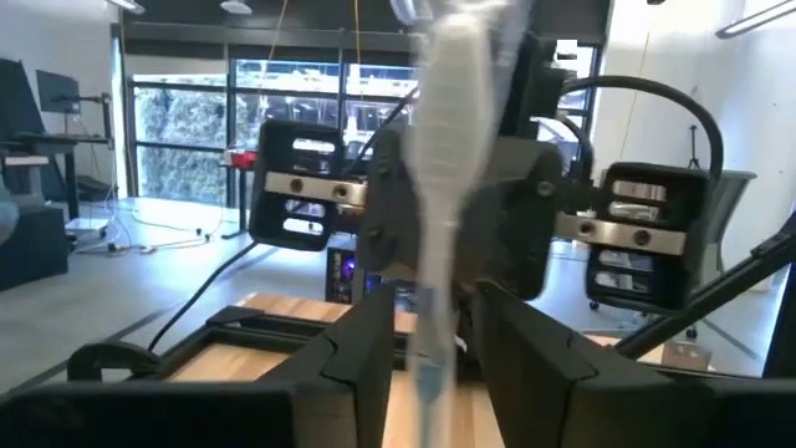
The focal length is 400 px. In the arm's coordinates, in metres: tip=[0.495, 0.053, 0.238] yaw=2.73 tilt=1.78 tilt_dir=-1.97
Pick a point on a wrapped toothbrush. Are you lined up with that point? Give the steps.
Wrapped toothbrush: pixel (450, 148)
Going straight down, the gripper lands at: (437, 303)
Error right in the picture ≈ -0.002 m
Error up in the picture ≈ -0.011 m (measured in the arm's xy plane; from this camera angle, the point appears above the landing spot)
Picture right, in the arm's axes = (cos(yaw), sin(yaw)) = (cos(2.73), sin(2.73)) = (-0.916, 0.400)
Picture up, in the arm's axes = (-sin(yaw), cos(yaw)) = (-0.400, -0.916)
Move = error right * picture right + error up * picture up = -0.002 * (-0.916, 0.400) + (-0.011) * (-0.400, -0.916) = (0.006, 0.009) m
New position = tip + move = (0.495, 0.053) + (0.006, 0.009) = (0.501, 0.062) m
Distance to move = sqrt(0.006^2 + 0.009^2) = 0.011 m
Lined up (within 0.02 m)? 0.011 < 0.02, so yes
